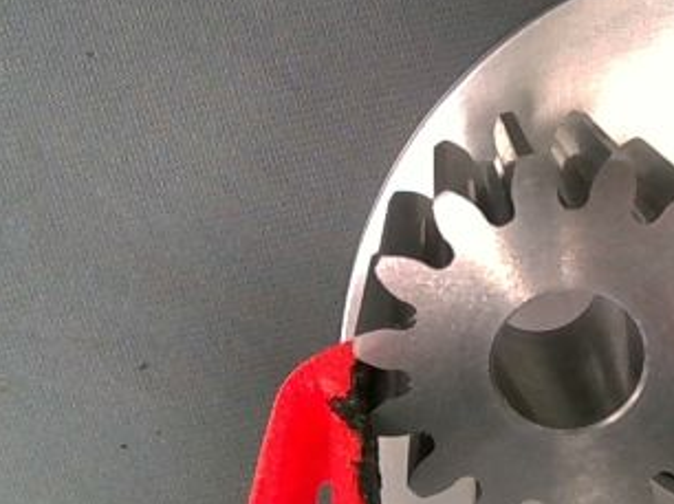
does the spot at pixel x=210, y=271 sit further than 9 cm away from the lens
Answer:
Yes
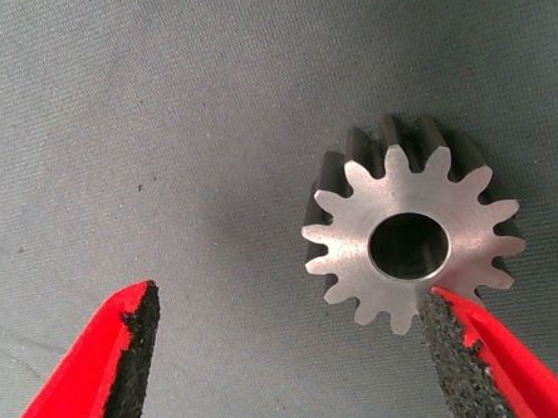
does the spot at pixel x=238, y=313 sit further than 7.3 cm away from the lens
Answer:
Yes
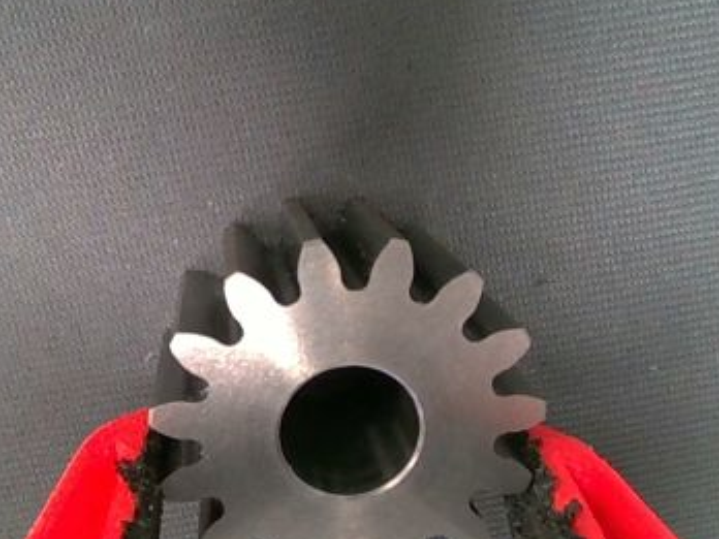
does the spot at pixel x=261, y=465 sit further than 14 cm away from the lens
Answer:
No
